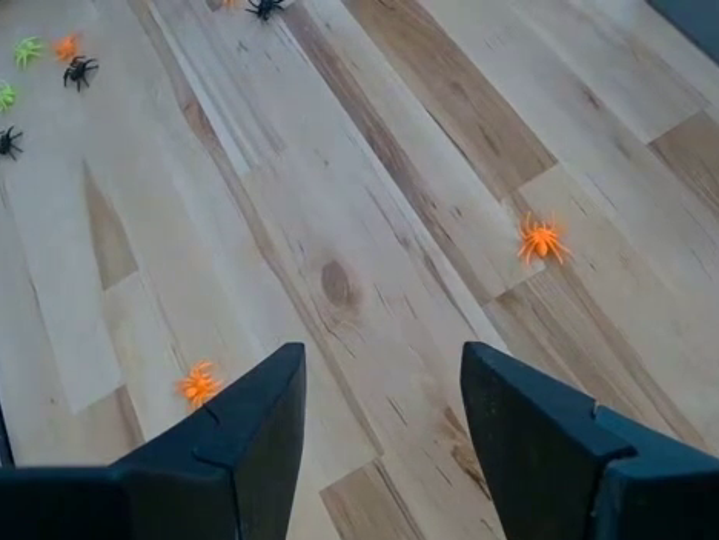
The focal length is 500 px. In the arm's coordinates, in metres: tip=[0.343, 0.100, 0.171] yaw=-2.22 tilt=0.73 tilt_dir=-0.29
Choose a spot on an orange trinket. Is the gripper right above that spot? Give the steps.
Orange trinket: pixel (543, 237)
Spot straight below the gripper: (459, 409)
Gap right in the image ≈ 0.054 m
Gap up in the image ≈ 0.096 m
Image right, in the arm's axes = (cos(yaw), sin(yaw)) = (cos(-2.22), sin(-2.22)) = (-0.605, -0.797)
Image up, in the arm's axes = (-sin(yaw), cos(yaw)) = (0.797, -0.605)
Move = gap right × image right + gap up × image up = 0.054 × (-0.605, -0.797) + 0.096 × (0.797, -0.605) = (0.044, -0.101) m
Goal = tip + move = (0.343, 0.100) + (0.044, -0.101) = (0.387, -0.001) m
Length of the move = √(0.044² + (-0.101)²) = 0.110 m
Lined up (within 0.02 m)? 0.110 ≥ 0.02, so no
